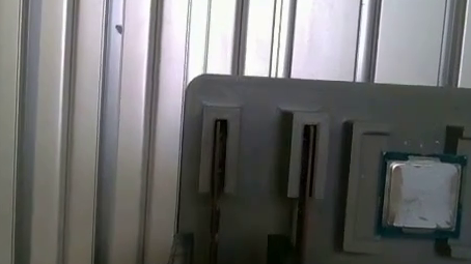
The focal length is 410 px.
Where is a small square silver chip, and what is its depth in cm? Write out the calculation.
Position in the image: (421, 195)
Edge pixels: (385, 190), (458, 196)
Size in the image = sqrt((458 - 385)^2 + (196 - 190)^2) = 73 px
Real size: about 3.2 cm
Distance from the camera = focal length * real size / size in the image = 410 * 3.2 / 73 = 18.0 cm
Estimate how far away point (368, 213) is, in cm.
17.9
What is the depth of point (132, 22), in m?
0.19
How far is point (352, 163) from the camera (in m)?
0.18
